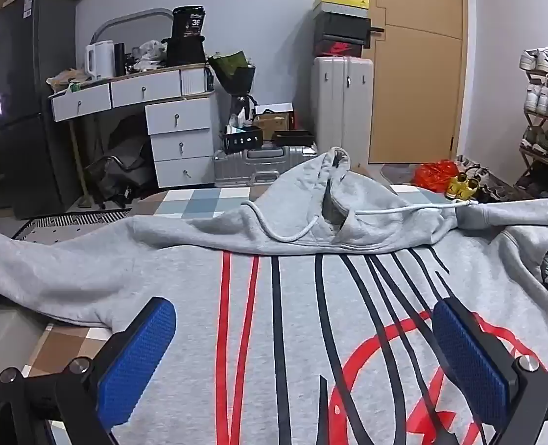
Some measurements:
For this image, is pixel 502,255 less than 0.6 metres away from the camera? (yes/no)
Yes.

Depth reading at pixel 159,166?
That's 1.469 metres.

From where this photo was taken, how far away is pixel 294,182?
Maybe 0.527 metres.

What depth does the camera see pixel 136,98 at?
Estimated at 1.283 metres.

